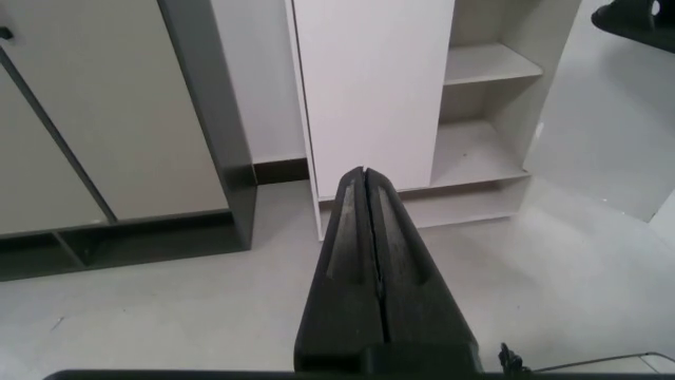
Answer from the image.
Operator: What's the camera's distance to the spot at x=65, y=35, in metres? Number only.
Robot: 0.523
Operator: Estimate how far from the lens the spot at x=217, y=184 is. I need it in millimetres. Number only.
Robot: 726
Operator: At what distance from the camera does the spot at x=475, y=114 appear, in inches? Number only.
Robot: 39.6
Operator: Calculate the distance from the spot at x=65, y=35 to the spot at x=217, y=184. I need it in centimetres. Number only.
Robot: 34.9
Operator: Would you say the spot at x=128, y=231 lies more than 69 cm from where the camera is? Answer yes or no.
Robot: yes
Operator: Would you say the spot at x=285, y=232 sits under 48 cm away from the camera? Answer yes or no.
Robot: no
